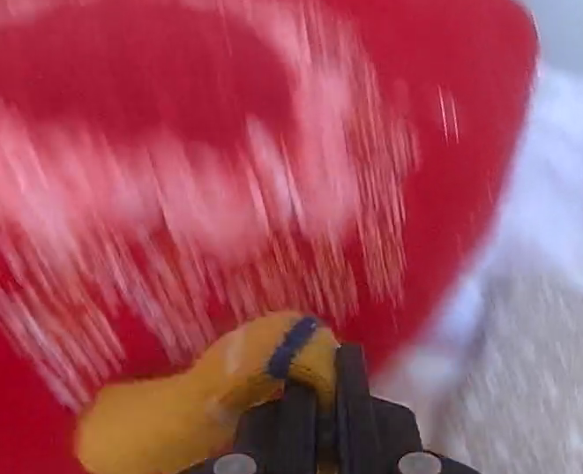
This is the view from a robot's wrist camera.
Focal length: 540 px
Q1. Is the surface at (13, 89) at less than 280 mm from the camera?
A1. Yep.

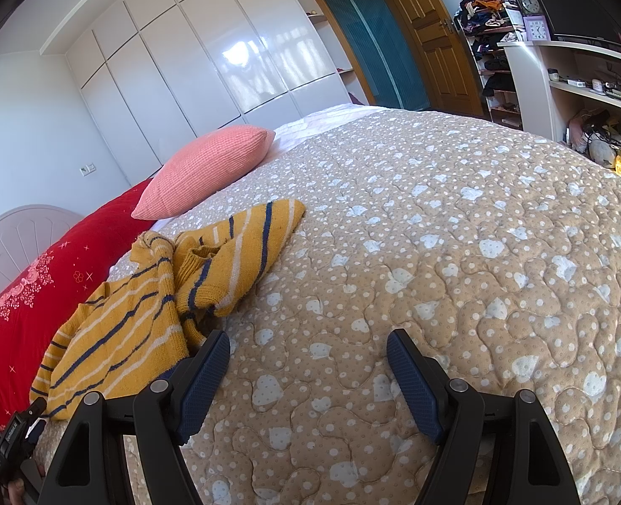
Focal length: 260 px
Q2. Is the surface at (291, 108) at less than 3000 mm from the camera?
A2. Yep.

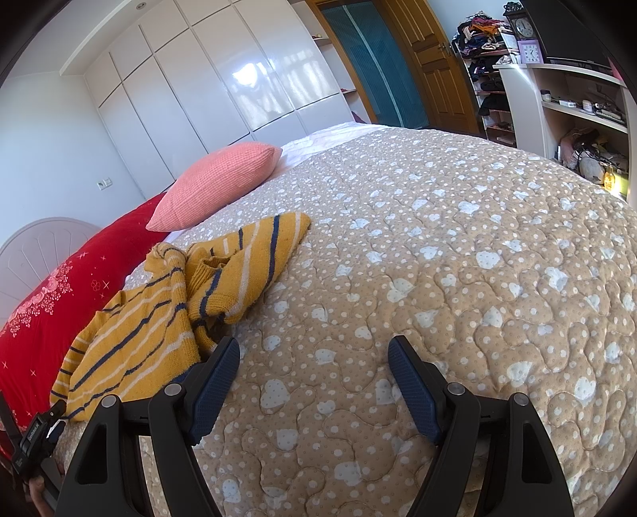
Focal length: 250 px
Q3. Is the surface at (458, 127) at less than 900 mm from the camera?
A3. Nope.

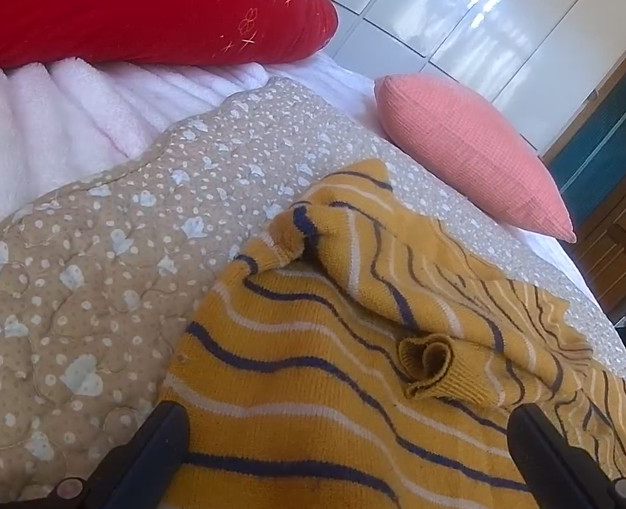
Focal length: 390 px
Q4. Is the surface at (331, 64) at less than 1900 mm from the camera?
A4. Yep.

